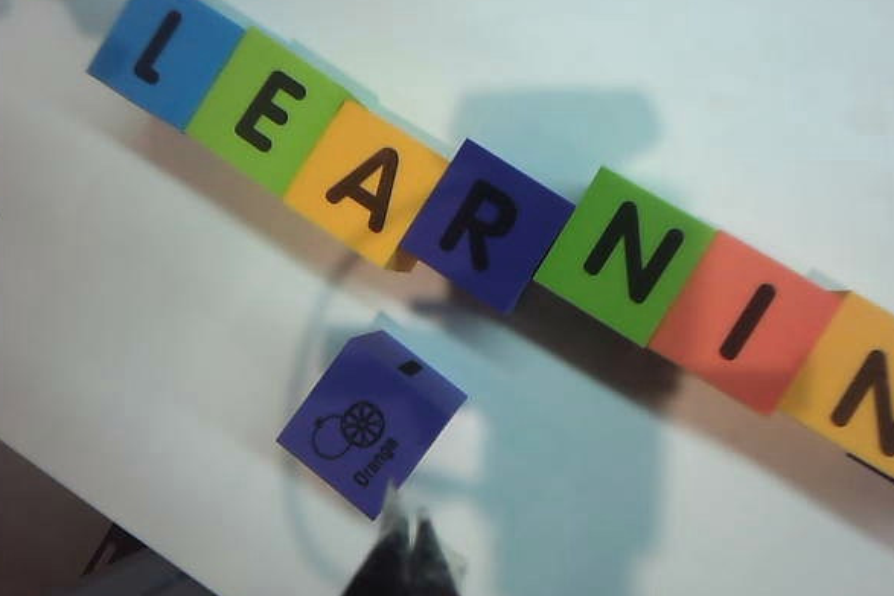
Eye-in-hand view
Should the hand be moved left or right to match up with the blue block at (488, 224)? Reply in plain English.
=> Relative to the gripper, the blue block at (488, 224) is on the right.
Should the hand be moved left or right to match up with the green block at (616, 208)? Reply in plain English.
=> Relative to the gripper, the green block at (616, 208) is on the right.
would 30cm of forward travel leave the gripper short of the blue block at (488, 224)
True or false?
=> false
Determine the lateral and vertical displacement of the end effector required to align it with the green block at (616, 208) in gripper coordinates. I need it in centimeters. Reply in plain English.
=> Aligning the claw with the green block at (616, 208) in gripper coordinates takes 6cm right and 4cm down.
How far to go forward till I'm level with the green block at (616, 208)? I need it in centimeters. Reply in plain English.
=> The green block at (616, 208) lies ahead of the gripper tips, along the gripper axis, by 18cm.
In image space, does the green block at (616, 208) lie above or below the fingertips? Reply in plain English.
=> The green block at (616, 208) appears above the fingertips in the image.
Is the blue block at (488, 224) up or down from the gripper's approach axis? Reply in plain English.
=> In the gripper frame, the vertical direction toward the blue block at (488, 224) is down.
